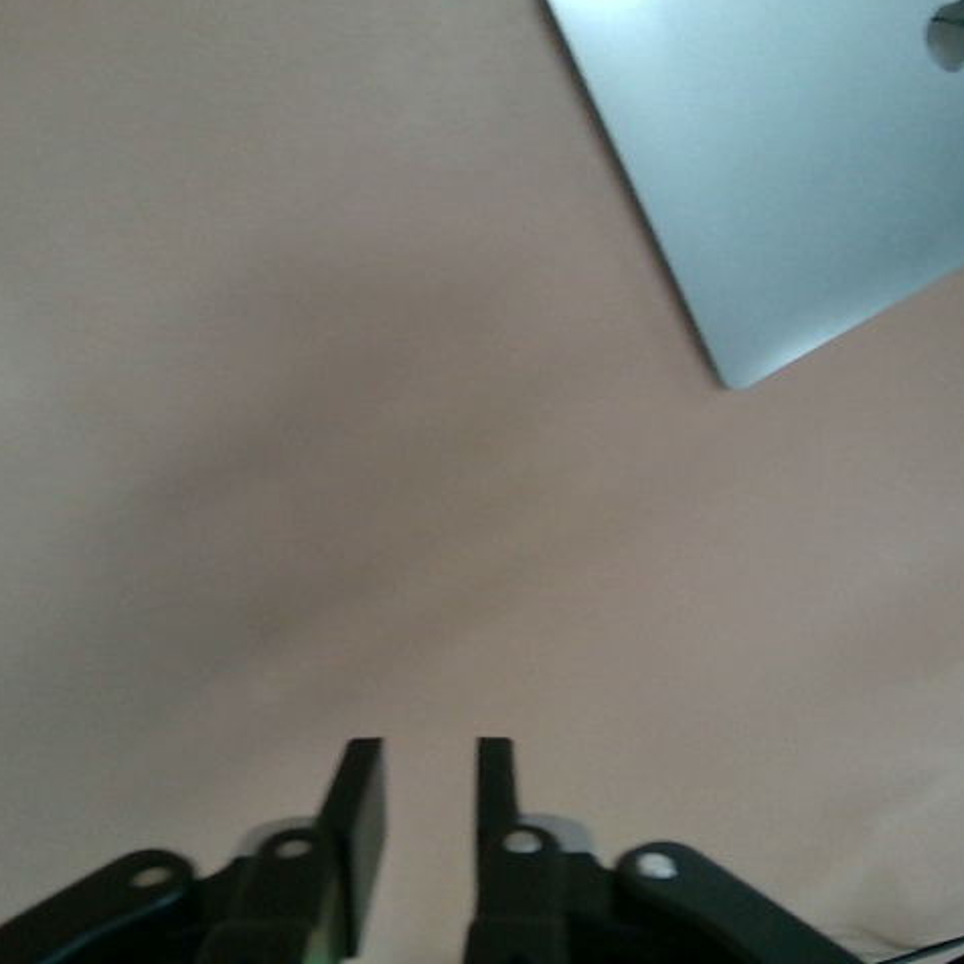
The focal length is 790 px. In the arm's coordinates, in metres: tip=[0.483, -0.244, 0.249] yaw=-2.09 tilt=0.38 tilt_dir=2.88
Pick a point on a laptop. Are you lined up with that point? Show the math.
Laptop: pixel (827, 148)
Where the gripper would land: (405, 399)
Error right in the image ≈ 0.194 m
Error up in the image ≈ 0.108 m
Image right, in the arm's axes = (cos(yaw), sin(yaw)) = (cos(-2.09), sin(-2.09)) = (-0.496, -0.868)
Image up, in the arm's axes = (-sin(yaw), cos(yaw)) = (0.868, -0.496)
Move = error right * image right + error up * image up = 0.194 * (-0.496, -0.868) + 0.108 * (0.868, -0.496) = (-0.002, -0.222) m
New position = tip + move = (0.483, -0.244) + (-0.002, -0.222) = (0.481, -0.466) m
Distance to move = sqrt((-0.002)^2 + (-0.222)^2) = 0.222 m
Lined up (within 0.02 m)? 0.222 >= 0.02, so no
